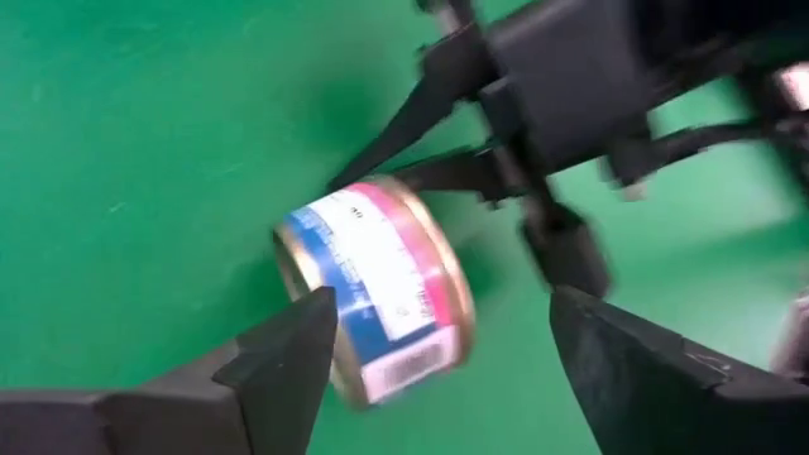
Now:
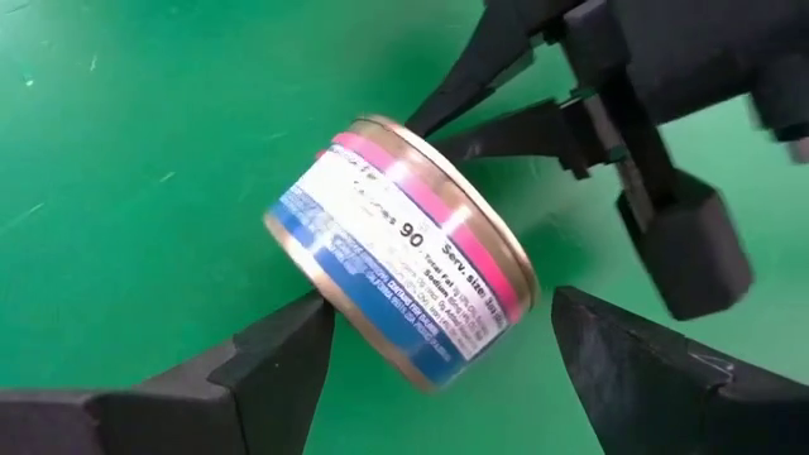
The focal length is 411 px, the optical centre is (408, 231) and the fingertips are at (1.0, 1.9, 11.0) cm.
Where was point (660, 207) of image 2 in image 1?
[555, 231]
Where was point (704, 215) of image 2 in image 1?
[581, 238]
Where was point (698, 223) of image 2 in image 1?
[578, 244]
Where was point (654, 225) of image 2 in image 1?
[552, 245]
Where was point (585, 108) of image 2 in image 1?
[495, 156]
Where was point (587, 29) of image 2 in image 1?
[497, 102]
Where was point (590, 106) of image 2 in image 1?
[498, 155]
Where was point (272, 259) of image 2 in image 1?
[228, 285]
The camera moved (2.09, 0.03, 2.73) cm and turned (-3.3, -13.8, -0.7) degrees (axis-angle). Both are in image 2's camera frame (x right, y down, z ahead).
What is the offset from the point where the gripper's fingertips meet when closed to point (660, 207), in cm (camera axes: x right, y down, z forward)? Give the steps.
In image 1: (555, 231)
Lens distortion: small, but there's too little parallax to triangulate reliably
Depth: about 13.1 cm
Right of the camera = (x - centre x) * depth / focal length = (660 - 408) * 13.1 / 411 = 8.0 cm
Down from the camera = (y - centre y) * depth / focal length = (207 - 231) * 13.1 / 411 = -0.8 cm
From the fingertips = (right, down, depth) - fingertips = (8.0, -0.8, 13.1) - (1.0, 1.9, 11.0) = (7.0, -2.7, 2.1) cm
If I closed now, would that point be between the fingertips? no
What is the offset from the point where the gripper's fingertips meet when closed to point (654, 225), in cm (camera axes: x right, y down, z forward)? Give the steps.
In image 1: (552, 245)
Lens distortion: small, but there's too little parallax to triangulate reliably
Depth: about 12.8 cm
Right of the camera = (x - centre x) * depth / focal length = (654 - 408) * 12.8 / 411 = 7.7 cm
Down from the camera = (y - centre y) * depth / focal length = (225 - 231) * 12.8 / 411 = -0.2 cm
From the fingertips = (right, down, depth) - fingertips = (7.7, -0.2, 12.8) - (1.0, 1.9, 11.0) = (6.7, -2.1, 1.8) cm
If I closed now, would that point be between the fingertips? no
